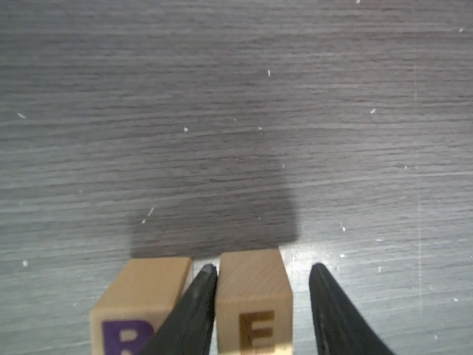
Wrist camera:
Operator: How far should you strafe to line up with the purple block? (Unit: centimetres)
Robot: About 4.0 centimetres to the left.
